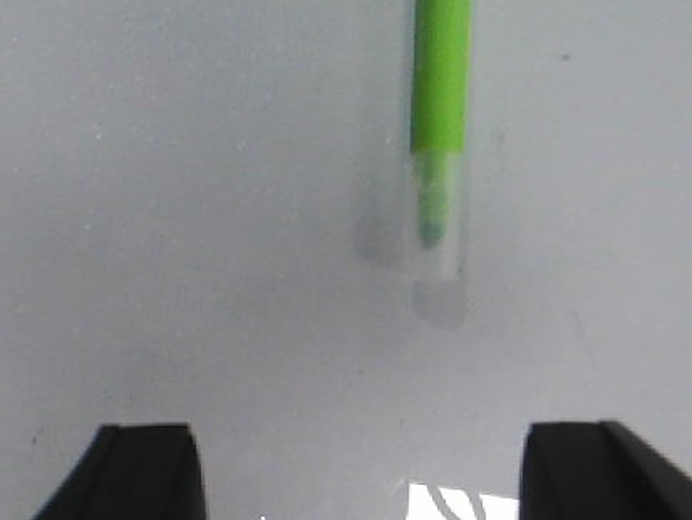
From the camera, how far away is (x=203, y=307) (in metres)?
0.242

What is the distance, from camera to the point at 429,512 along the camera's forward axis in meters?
0.238

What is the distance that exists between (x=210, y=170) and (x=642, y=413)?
0.145m

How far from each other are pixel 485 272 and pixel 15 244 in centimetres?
13.8

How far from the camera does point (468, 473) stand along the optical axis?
0.783ft

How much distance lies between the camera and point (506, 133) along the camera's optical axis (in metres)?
0.246

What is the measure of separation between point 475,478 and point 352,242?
0.253 feet

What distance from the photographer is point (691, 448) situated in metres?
0.239

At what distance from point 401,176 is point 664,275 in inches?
3.23

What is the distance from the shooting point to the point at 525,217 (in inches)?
9.62

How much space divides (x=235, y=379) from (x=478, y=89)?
0.112m

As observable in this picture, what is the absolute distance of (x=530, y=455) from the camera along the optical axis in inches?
4.38

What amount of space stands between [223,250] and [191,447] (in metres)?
0.139

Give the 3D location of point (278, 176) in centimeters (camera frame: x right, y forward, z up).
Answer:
(-2.0, 24.5, 2.5)

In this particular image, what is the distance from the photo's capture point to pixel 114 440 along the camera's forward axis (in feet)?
0.347

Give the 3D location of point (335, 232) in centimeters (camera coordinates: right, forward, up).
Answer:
(-0.3, 24.4, 0.8)

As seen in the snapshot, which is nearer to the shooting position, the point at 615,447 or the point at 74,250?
the point at 615,447

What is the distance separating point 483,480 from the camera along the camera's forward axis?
23.9 centimetres

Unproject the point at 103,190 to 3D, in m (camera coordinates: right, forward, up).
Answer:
(-0.072, 0.245, 0.021)

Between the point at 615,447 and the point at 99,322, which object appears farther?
the point at 99,322

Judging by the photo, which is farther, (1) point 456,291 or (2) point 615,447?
(1) point 456,291
